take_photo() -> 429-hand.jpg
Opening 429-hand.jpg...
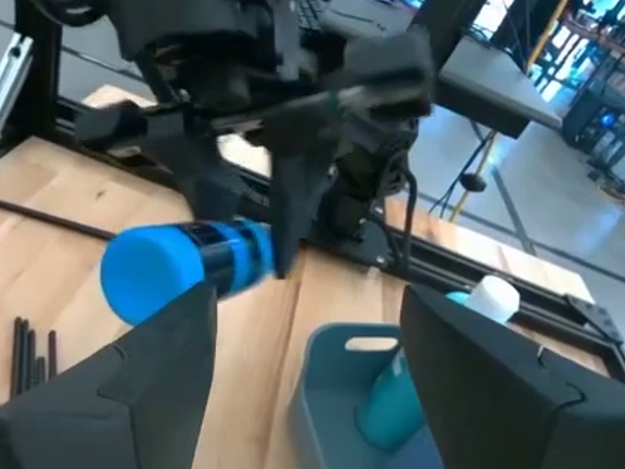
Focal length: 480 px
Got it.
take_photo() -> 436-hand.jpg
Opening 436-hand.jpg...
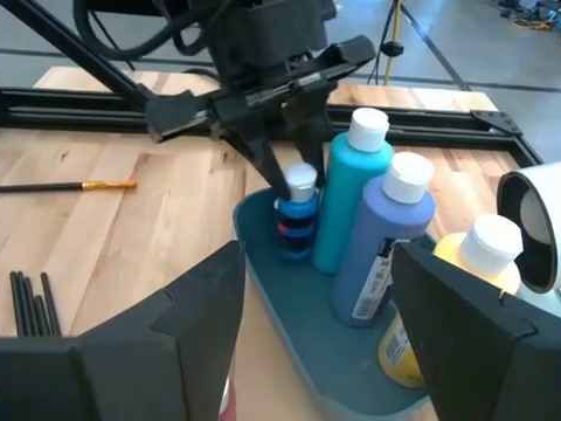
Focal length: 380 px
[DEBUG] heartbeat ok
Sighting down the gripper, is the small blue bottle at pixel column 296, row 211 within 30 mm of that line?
No
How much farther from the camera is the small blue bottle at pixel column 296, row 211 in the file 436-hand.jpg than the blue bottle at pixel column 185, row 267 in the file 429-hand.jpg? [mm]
153 mm
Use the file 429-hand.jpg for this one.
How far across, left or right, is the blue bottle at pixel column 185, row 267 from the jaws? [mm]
38 mm left
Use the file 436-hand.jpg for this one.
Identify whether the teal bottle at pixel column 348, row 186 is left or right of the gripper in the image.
Right
